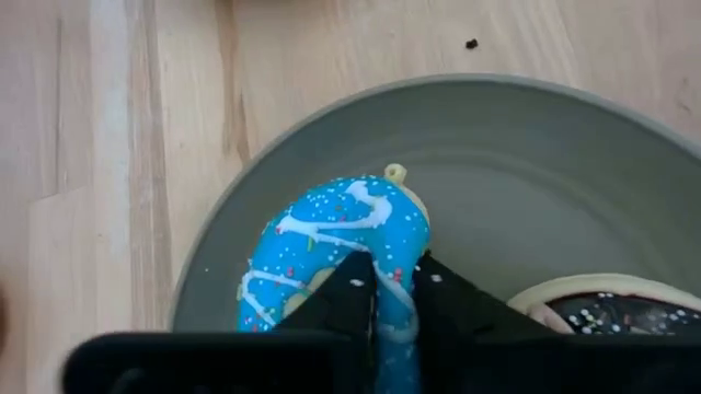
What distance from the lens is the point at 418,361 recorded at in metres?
0.087

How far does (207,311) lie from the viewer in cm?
14.2

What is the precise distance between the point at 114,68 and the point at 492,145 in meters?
0.214

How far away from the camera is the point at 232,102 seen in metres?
0.176

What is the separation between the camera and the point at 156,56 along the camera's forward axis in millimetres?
198

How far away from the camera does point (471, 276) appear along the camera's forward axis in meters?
0.125

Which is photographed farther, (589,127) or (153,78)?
(153,78)

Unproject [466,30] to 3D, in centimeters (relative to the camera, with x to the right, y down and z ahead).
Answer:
(4.7, -7.0, 14.6)

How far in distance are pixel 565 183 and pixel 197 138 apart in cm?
16.4

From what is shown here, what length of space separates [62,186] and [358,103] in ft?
0.605

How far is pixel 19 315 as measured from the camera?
19.4cm

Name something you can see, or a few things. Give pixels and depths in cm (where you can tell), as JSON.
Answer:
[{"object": "round grey plate", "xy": [526, 164], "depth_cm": 12.3}, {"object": "blue-iced sprinkled ring donut", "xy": [328, 254]}]

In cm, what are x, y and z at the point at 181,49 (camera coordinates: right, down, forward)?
(-9.4, -8.2, 19.3)

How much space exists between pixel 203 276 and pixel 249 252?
0.067 feet

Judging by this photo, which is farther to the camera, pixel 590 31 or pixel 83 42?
pixel 83 42

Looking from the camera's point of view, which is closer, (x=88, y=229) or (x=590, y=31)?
(x=590, y=31)

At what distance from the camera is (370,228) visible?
0.100 metres

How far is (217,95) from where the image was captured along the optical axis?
0.589 ft
